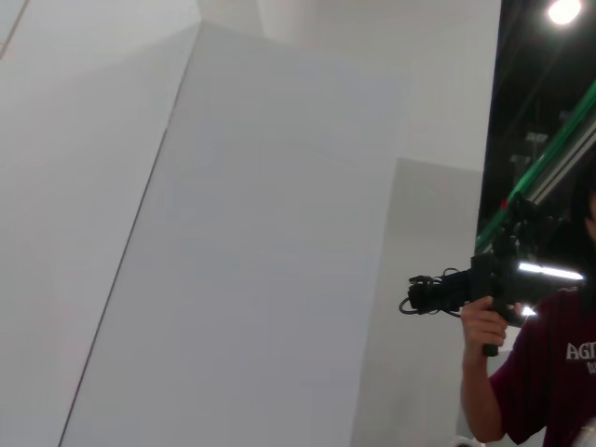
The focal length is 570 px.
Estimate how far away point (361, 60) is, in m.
2.226
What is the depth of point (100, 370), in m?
0.842
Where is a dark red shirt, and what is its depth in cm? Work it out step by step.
Location: (545, 384)
Endpoints: (542, 302), (542, 427)
Size in pixels = 427 - 302 = 125 px
Actual size: about 23.9 cm
Distance = focal length * actual size / size in pixels = 570 * 23.9 / 125 = 109.0 cm
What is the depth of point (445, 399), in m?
1.950
